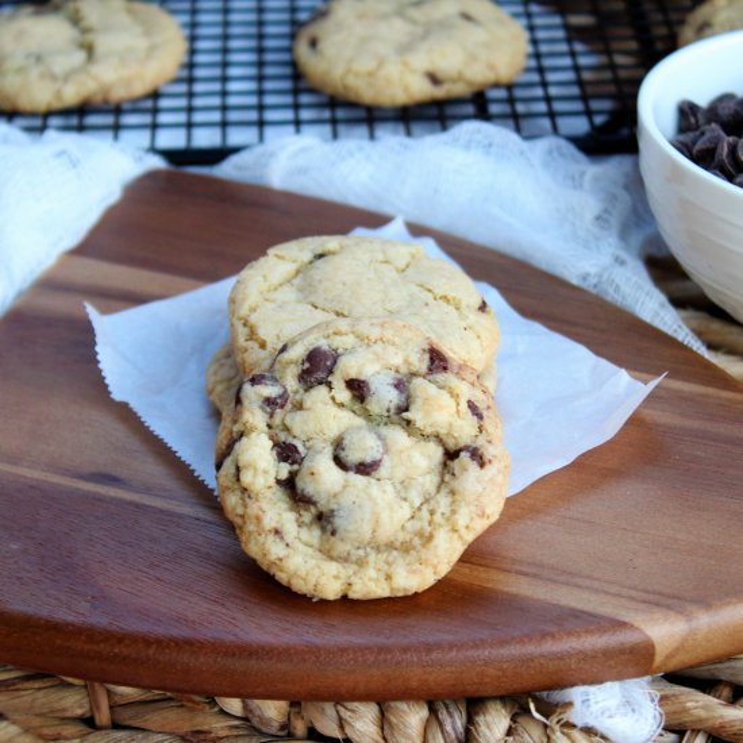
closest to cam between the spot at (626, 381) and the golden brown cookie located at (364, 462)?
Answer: The golden brown cookie located at (364, 462)
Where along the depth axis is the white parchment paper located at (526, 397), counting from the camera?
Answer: 0.466m
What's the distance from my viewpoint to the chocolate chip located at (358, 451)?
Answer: 0.409m
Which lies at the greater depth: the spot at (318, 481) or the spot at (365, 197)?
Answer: The spot at (365, 197)
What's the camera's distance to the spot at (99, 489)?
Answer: 0.442m
